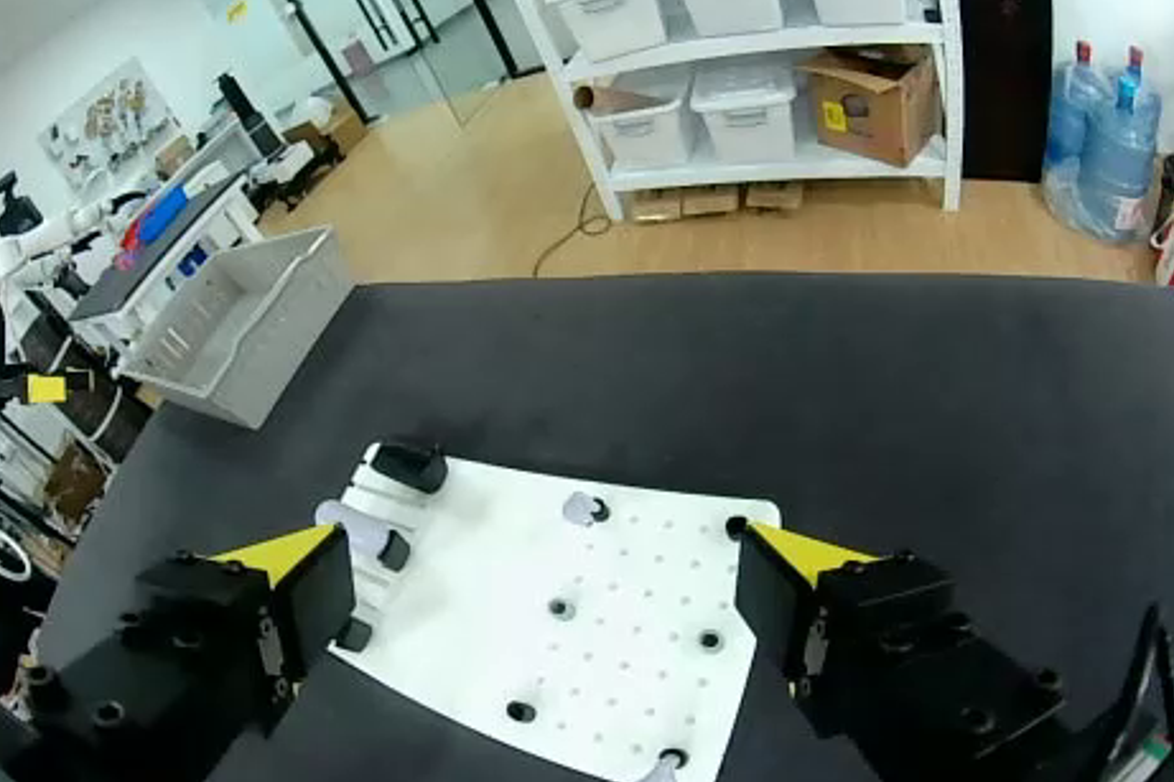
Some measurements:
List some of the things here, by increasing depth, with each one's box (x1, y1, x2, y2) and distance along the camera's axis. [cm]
1. gray plastic bin: [122, 227, 354, 428], 66.2 cm
2. white metal shelf: [563, 0, 945, 82], 109.4 cm
3. cardboard box: [797, 46, 942, 166], 114.9 cm
4. white storage bin: [690, 64, 795, 163], 136.0 cm
5. white metal shelf: [609, 127, 947, 194], 139.9 cm
6. cardboard box: [746, 181, 805, 211], 154.7 cm
7. white storage bin: [588, 71, 695, 171], 158.5 cm
8. cardboard box: [682, 183, 741, 217], 165.0 cm
9. cardboard box: [629, 188, 682, 222], 174.8 cm
10. cardboard box: [283, 99, 367, 155], 373.6 cm

